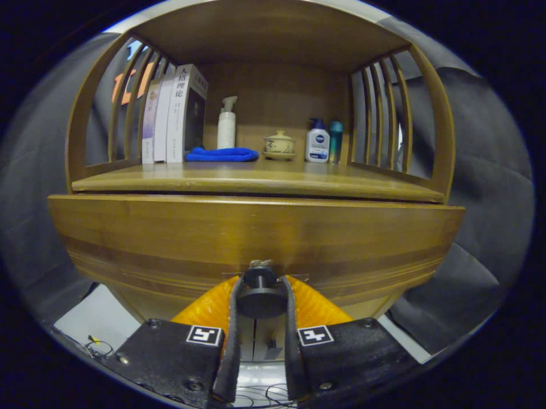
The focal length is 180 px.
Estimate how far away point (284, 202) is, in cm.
13.3
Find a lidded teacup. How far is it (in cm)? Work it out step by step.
Position in the image: (279, 145)
Edges: (264, 145), (294, 145)
Size in the image = 294 − 264 = 30 px
Physical size ≈ 6.9 cm
Distance = focal length × physical size ÷ size in the image = 180 × 6.9 ÷ 30 = 41.4 cm
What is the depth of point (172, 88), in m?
0.258
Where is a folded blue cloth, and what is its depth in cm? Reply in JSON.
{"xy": [222, 154], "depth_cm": 34.1}
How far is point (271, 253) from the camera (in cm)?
14.4
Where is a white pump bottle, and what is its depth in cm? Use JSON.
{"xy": [227, 123], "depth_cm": 39.9}
